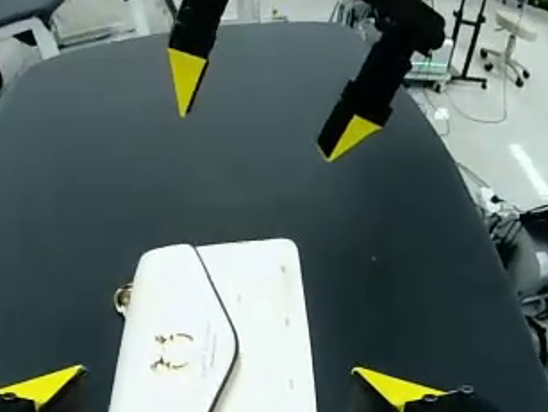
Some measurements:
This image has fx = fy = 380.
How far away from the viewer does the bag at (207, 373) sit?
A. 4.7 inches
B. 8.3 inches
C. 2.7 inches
B
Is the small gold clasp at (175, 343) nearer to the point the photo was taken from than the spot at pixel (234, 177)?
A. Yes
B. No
A
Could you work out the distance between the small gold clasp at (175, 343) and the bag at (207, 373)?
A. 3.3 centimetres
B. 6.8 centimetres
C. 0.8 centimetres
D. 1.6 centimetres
A
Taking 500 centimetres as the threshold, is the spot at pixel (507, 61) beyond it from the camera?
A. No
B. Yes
A
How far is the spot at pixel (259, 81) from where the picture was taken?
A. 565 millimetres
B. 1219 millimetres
A
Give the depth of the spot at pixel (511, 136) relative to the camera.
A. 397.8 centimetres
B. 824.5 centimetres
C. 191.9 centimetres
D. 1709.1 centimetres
C
